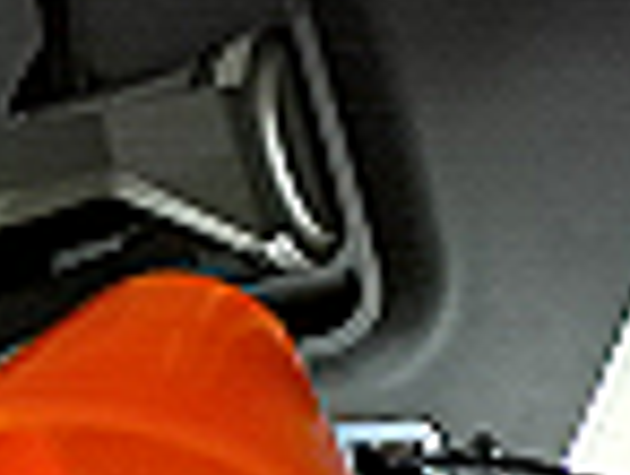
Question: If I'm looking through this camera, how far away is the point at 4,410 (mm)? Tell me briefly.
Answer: The point at 4,410 sits about 102 mm away.

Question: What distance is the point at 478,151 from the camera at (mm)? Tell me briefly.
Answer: Roughly 394 mm from the viewpoint.

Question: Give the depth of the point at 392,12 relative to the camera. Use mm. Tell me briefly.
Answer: Its depth is about 400 mm.

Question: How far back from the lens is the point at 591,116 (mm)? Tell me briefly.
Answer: I'd say 379 mm.

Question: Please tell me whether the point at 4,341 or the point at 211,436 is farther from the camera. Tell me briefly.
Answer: The point at 4,341 is further.

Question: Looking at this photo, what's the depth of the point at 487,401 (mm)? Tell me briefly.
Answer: The camera is 410 mm from the point at 487,401.

